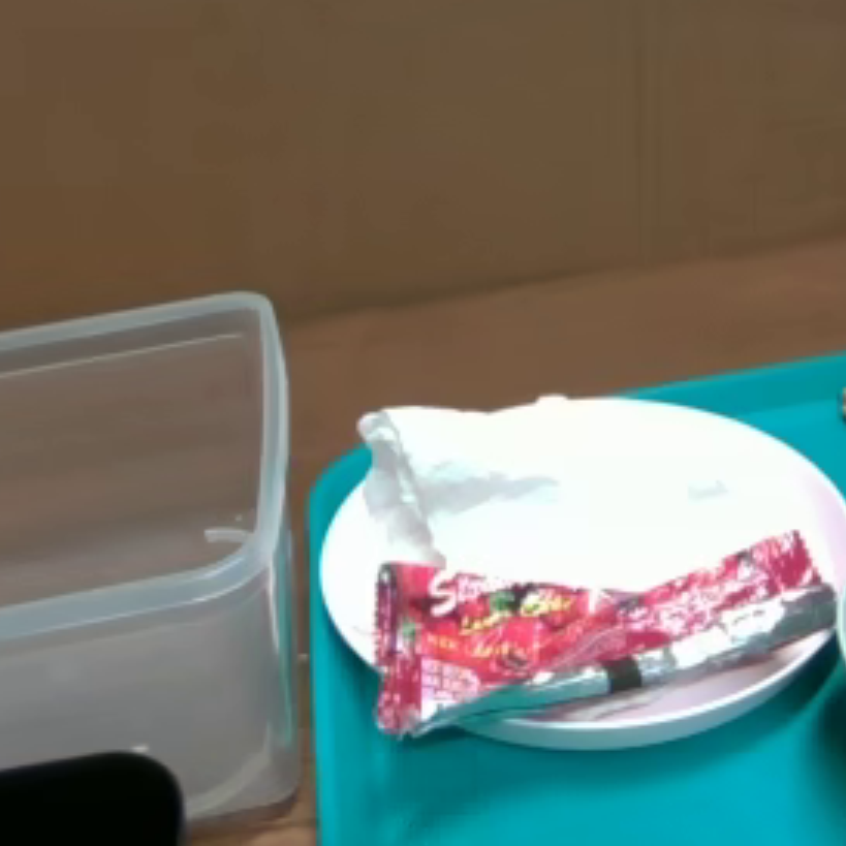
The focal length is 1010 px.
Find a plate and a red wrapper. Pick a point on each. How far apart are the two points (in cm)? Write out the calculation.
Plate: at (785, 497), depth: about 36.7 cm
Red wrapper: at (484, 636), depth: about 29.6 cm
Gap across the image: about 12.2 cm
Depth gap = 36.7 - 29.6 = 7.1 cm
Distance = sqrt(gap across the image^2 + depth gap^2) = sqrt(12.2^2 + 7.1^2) = 14.1 cm
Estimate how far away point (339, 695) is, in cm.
32.3
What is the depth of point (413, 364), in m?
0.55
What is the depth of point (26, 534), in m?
0.43
